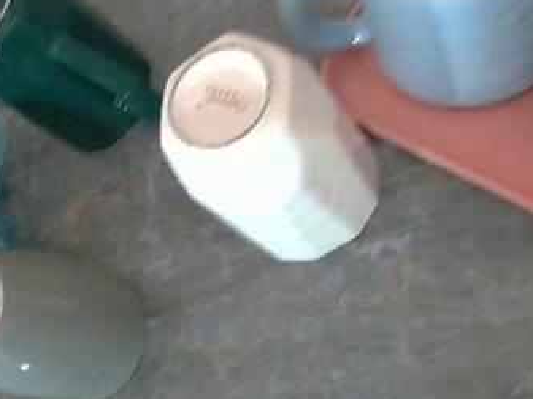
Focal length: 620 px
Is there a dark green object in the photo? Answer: Yes, there is.
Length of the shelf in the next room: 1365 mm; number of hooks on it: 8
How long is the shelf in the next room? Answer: The shelf in the next room is 1365 mm long.
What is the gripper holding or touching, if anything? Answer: No gripper can be seen in the photo, so nothing is seen being held or touched by it.
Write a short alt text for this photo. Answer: A white faceted cup lies on a grey stone-look surface among green, grey and blue pieces of drinkware.
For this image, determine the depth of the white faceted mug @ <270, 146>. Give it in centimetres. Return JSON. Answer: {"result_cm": 23.9}
